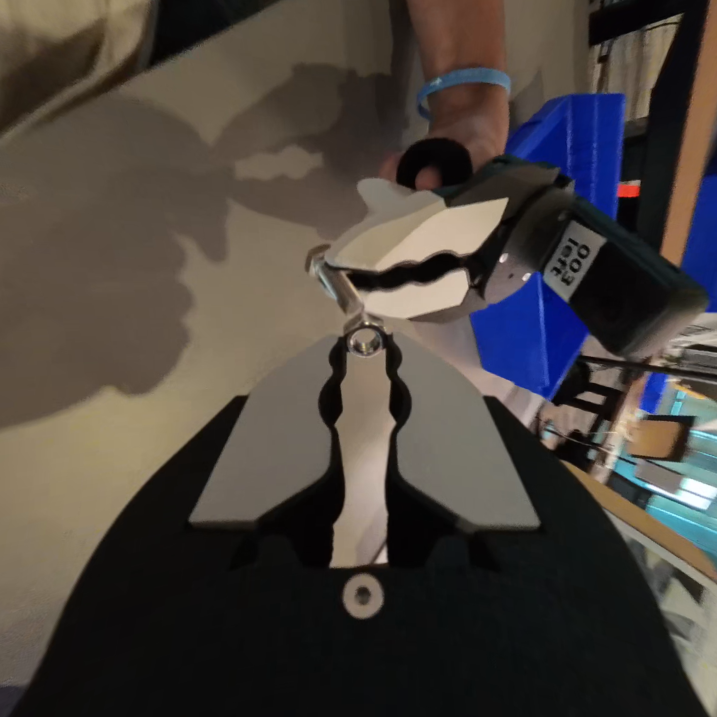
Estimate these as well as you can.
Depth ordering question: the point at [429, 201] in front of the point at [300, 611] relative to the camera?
No
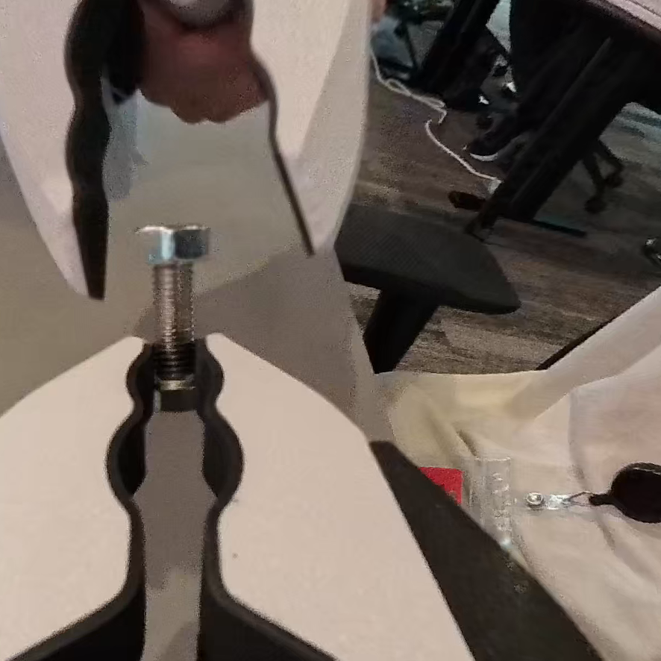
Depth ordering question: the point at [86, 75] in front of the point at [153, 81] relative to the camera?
Yes
